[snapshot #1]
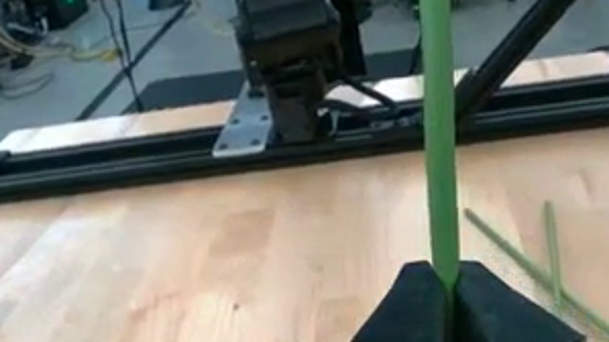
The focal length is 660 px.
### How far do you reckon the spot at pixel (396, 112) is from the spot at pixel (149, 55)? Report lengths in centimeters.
348.8 cm.

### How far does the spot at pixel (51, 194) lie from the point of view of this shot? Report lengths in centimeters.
66.6 cm.

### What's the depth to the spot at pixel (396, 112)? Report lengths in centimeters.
62.2 cm.

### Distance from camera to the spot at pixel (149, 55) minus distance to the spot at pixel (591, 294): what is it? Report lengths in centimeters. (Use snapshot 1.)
352.9 cm.

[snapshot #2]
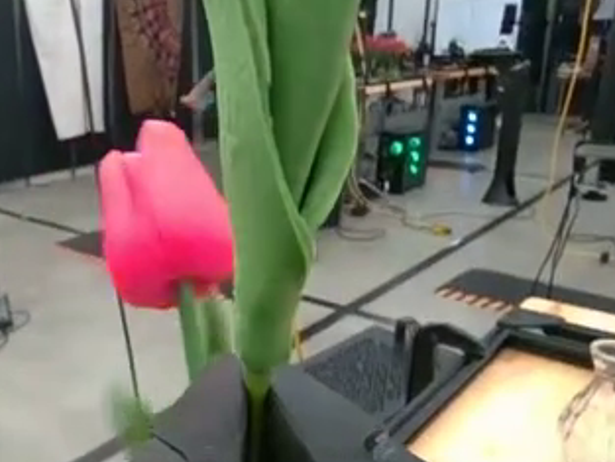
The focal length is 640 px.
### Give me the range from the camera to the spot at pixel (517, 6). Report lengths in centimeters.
559.8 cm.

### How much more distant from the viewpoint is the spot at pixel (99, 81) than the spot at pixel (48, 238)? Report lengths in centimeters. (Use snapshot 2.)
133.0 cm.

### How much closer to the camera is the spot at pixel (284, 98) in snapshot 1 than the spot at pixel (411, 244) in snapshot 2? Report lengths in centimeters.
340.9 cm.

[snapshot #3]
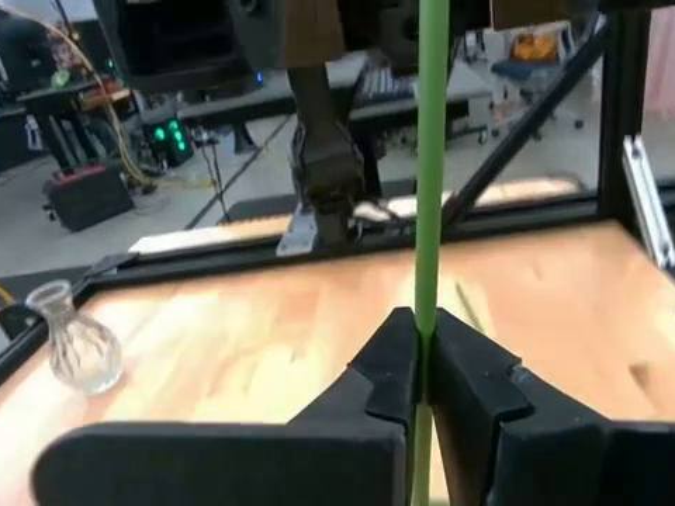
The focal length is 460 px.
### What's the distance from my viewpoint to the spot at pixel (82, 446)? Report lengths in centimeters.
3.6 cm.

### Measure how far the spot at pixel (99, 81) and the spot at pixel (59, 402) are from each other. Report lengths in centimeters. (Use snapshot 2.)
380.7 cm.

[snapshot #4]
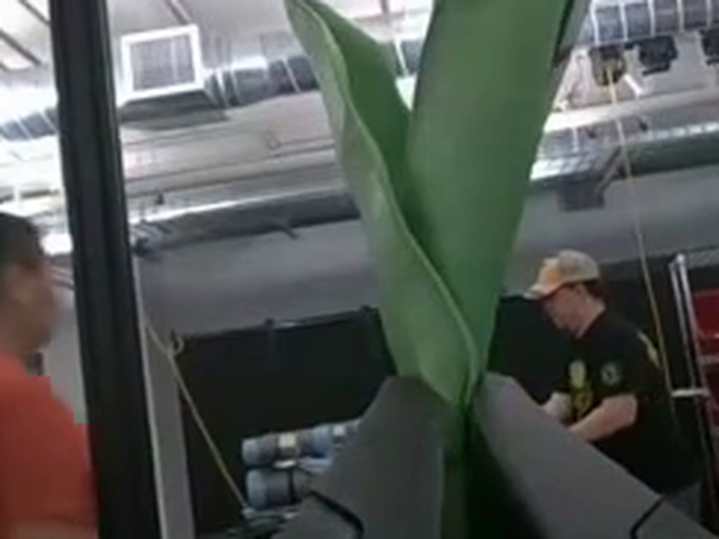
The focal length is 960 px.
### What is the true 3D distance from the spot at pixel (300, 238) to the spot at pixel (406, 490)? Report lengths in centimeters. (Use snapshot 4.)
481.6 cm.

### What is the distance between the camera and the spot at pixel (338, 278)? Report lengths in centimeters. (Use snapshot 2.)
346.6 cm.

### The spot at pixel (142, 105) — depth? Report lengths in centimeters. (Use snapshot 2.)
573.0 cm.

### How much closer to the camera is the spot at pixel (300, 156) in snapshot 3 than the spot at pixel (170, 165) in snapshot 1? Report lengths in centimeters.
8.4 cm.

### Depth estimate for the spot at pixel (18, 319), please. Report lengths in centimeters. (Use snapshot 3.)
62.2 cm.

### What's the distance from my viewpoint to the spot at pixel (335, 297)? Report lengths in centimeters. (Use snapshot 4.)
482.3 cm.

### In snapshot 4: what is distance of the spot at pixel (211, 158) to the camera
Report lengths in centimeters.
456.2 cm.

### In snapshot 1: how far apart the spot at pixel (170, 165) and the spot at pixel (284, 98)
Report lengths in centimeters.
12.7 cm.

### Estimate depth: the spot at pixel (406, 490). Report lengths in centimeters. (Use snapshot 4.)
7.6 cm.

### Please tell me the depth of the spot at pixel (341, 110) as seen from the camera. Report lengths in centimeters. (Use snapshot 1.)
62.7 cm.

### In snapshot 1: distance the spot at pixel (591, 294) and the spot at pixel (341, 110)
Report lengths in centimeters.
30.6 cm.

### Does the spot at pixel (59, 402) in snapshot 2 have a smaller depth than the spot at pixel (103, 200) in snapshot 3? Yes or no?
Yes.

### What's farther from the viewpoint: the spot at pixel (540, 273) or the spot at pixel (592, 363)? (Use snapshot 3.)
The spot at pixel (540, 273).

